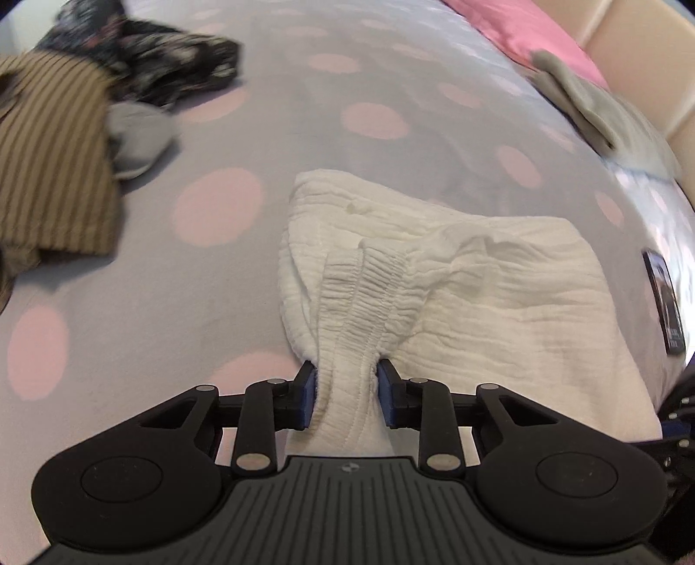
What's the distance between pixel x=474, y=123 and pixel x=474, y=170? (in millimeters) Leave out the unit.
104
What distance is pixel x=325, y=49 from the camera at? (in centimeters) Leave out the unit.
38.6
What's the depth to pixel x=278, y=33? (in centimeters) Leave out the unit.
40.0
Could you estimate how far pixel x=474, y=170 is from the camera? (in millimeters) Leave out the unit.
303
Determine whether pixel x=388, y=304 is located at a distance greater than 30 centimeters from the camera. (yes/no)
No
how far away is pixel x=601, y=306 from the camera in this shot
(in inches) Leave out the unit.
6.0
